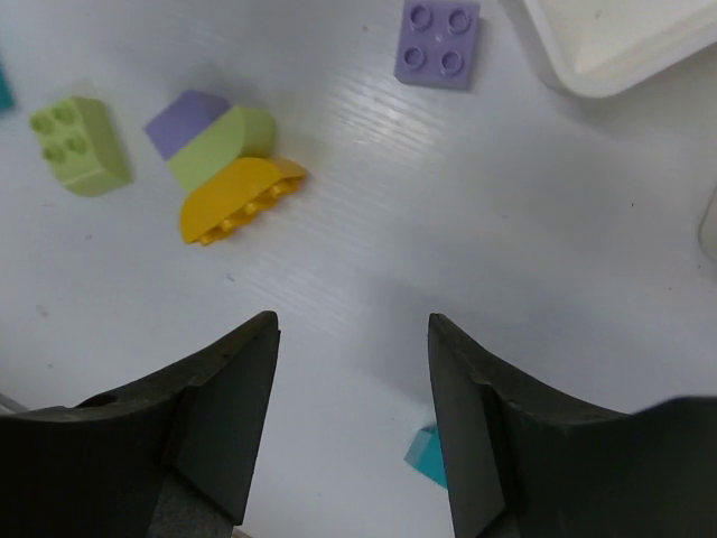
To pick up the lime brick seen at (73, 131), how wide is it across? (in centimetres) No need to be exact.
4cm

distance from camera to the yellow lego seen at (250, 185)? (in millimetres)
204mm

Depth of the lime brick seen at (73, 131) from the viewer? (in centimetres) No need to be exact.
23cm

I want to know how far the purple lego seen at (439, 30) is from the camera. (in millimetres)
183mm

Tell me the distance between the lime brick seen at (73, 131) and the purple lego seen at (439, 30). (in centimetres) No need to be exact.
19cm

